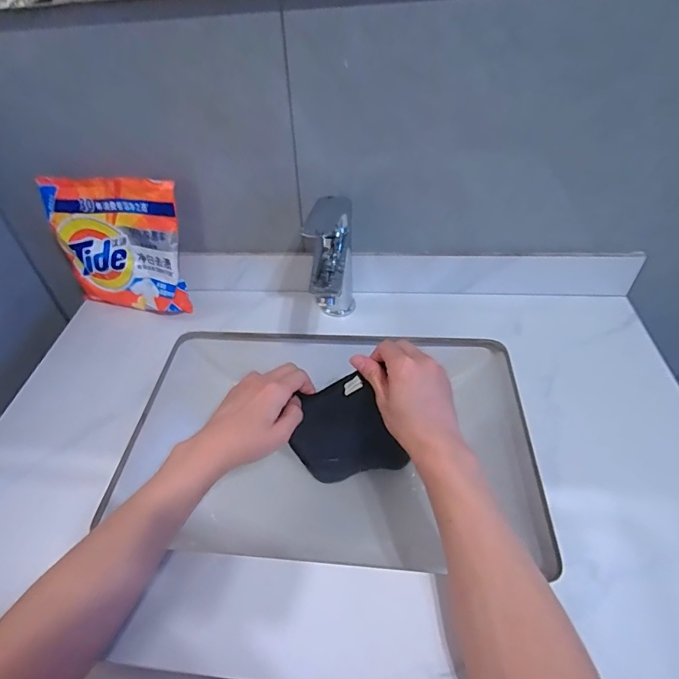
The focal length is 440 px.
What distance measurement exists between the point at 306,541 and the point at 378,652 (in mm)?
186

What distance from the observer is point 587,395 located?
0.51 meters

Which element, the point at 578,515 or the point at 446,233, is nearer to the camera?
the point at 578,515

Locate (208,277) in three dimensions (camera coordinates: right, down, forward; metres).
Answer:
(-0.201, -0.092, 0.672)

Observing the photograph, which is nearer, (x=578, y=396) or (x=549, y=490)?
(x=549, y=490)

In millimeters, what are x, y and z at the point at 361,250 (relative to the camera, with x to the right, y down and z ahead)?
(28, -122, 626)

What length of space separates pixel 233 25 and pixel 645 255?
56.1cm

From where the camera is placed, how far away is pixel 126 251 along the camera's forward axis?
607 mm

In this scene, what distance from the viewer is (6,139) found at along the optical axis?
57.8 cm

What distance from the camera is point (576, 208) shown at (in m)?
0.59

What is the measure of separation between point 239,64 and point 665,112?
0.46m

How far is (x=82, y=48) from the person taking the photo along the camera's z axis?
491 mm

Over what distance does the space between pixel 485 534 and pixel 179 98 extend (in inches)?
21.71

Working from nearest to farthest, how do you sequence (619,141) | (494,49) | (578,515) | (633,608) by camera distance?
(633,608), (578,515), (494,49), (619,141)

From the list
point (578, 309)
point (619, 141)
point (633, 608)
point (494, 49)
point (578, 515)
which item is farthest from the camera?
point (578, 309)

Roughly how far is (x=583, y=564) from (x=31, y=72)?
2.559ft

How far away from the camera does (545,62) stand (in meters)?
0.48

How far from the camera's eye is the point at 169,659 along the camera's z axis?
1.106 ft

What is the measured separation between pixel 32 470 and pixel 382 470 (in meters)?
0.41

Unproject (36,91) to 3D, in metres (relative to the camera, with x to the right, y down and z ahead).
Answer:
(-0.372, -0.302, 0.544)

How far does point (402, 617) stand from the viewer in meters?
0.36

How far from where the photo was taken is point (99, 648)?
32.5cm
